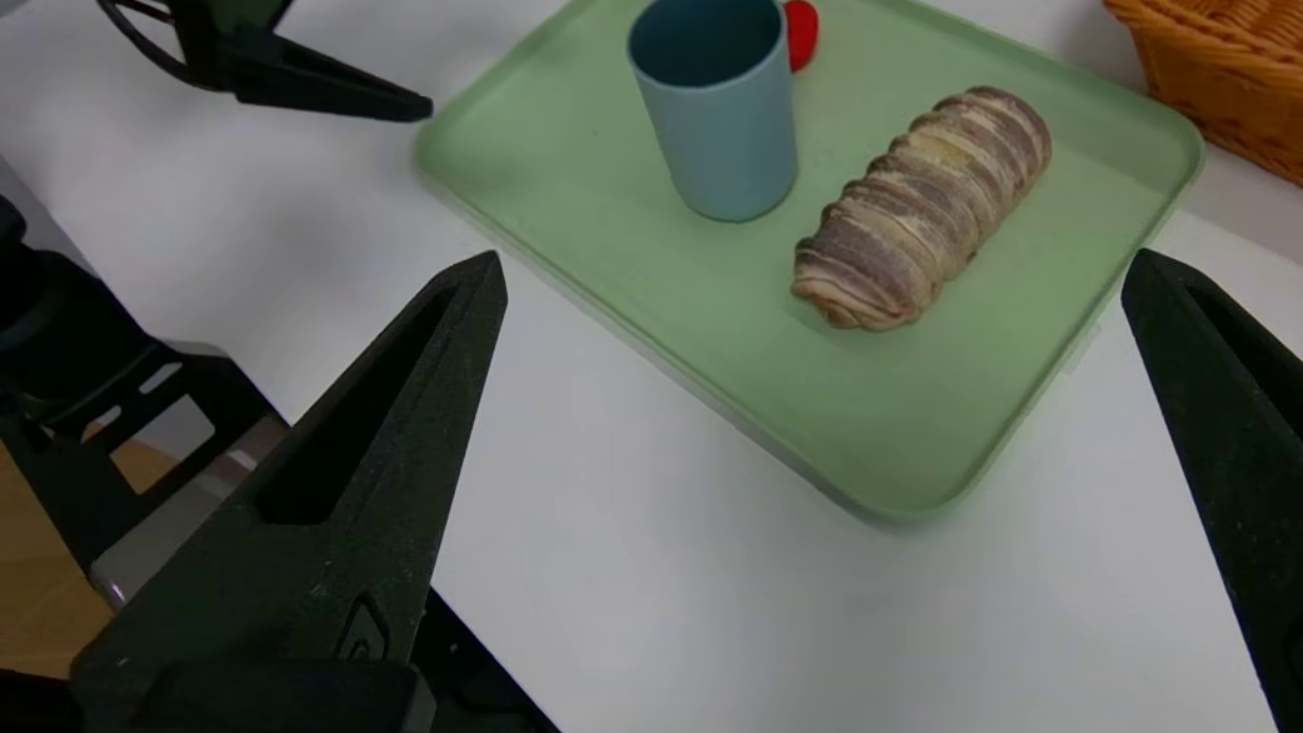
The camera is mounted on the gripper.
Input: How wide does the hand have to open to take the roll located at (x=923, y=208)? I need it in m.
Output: The width of the roll located at (x=923, y=208) is 0.067 m.
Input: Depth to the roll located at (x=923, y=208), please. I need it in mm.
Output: The depth of the roll located at (x=923, y=208) is 370 mm.
